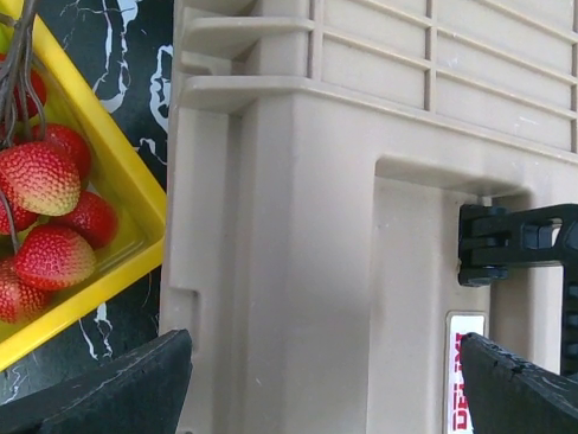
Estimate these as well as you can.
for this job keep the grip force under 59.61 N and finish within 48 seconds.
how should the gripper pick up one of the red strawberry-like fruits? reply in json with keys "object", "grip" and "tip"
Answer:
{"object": "red strawberry-like fruit", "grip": "gentle", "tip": "close slowly around its sides and watch for the stems tangling"}
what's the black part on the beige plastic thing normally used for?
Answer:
holding and carrying it
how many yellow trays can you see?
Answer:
there's just one yellow tray.
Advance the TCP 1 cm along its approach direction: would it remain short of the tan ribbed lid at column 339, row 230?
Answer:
yes
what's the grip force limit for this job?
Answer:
59.61 N
